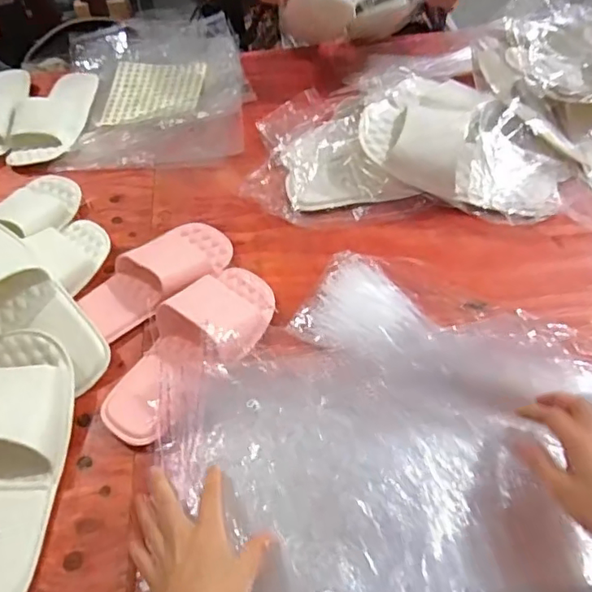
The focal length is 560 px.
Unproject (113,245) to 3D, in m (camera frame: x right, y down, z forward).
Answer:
(-0.242, -0.067, 0.736)

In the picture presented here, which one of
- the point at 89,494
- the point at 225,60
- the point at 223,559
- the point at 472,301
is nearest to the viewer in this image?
the point at 223,559

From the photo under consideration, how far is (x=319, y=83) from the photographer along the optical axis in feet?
3.042

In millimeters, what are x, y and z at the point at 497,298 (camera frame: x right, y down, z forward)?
(236, 3, 666)

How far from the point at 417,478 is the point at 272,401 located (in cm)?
15.8

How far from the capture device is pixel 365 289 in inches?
26.12

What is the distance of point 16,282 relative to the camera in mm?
638

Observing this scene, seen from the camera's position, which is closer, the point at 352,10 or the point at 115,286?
the point at 115,286

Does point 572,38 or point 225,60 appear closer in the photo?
point 572,38

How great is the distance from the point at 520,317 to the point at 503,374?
0.319 feet

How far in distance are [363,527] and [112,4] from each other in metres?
2.063

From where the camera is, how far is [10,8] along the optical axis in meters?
1.035

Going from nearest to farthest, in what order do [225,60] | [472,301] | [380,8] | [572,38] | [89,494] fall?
[89,494] → [472,301] → [572,38] → [380,8] → [225,60]

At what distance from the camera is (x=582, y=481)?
440 millimetres

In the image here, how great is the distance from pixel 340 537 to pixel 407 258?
13.31 inches

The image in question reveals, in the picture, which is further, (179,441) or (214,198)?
(214,198)

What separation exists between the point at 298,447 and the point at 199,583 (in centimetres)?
16.9

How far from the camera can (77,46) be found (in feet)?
3.275

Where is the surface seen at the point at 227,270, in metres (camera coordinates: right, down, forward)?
(-0.084, -0.032, 0.684)

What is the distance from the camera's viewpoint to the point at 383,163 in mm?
733

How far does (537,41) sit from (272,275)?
50.1 cm

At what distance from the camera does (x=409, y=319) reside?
639 mm

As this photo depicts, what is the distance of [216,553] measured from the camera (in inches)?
17.37
